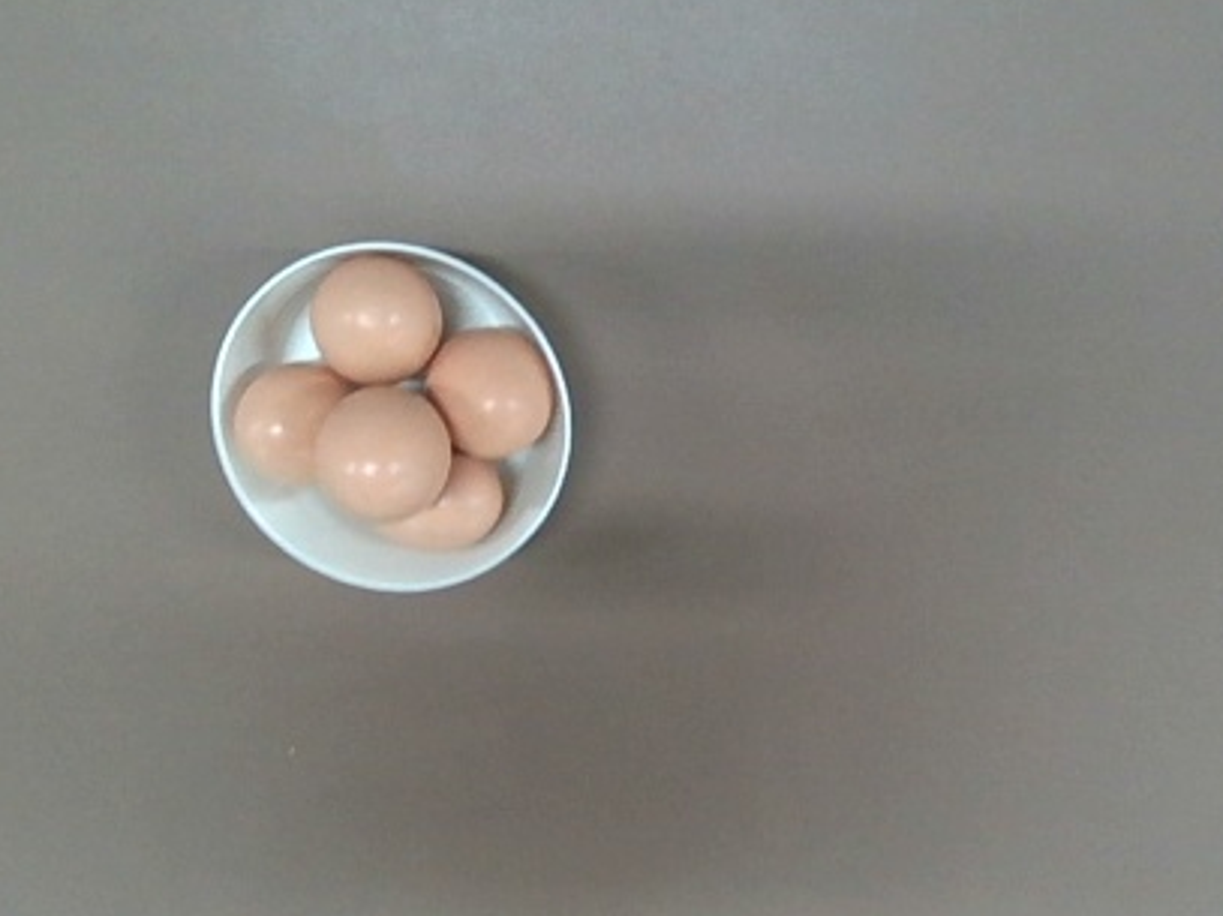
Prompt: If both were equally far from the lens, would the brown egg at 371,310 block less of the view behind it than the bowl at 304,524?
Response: yes

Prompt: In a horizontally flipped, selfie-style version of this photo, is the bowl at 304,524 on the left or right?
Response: right

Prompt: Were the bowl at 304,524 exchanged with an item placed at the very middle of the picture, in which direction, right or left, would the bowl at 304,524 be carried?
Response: right

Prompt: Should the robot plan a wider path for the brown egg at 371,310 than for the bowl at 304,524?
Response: no

